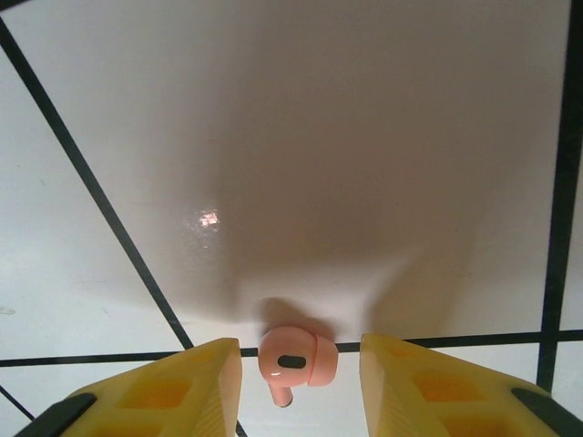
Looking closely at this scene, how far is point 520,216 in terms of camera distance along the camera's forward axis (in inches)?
2.85

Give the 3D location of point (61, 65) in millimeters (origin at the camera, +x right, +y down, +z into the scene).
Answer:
(-46, -32, 71)

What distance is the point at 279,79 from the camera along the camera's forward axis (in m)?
0.066

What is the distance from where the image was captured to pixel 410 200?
0.245 feet

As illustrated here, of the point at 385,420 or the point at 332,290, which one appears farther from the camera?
the point at 332,290

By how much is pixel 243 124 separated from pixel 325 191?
0.022m

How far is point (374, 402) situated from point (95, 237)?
0.264ft

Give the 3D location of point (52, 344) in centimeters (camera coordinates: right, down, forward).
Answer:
(-8.4, 4.3, 12.6)

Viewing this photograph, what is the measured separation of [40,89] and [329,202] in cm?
6.6

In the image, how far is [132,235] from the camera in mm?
92

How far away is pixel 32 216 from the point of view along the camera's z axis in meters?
0.095

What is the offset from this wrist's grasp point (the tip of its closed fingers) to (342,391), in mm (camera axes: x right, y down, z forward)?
(14, 19, 20)

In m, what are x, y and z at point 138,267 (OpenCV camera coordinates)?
(-0.042, 0.012, 0.098)

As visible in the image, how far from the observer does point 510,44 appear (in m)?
0.057

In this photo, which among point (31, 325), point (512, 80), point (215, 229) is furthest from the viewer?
point (31, 325)

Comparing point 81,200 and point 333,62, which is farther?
point 81,200

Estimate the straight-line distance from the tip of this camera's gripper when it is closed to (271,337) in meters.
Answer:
0.009

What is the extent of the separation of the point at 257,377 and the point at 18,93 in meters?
0.100

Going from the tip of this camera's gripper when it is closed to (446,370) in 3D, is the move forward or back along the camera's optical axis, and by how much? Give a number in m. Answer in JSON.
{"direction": "back", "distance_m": 0.023}

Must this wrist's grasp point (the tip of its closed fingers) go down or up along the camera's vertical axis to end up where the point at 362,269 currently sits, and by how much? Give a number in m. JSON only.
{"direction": "up", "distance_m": 0.023}

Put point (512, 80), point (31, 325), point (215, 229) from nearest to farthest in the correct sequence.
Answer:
point (512, 80) → point (215, 229) → point (31, 325)

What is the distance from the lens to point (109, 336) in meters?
0.117

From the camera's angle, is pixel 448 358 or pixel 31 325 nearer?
pixel 448 358

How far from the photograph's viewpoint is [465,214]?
74mm

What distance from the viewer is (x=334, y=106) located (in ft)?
0.221

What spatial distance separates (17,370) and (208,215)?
0.389ft
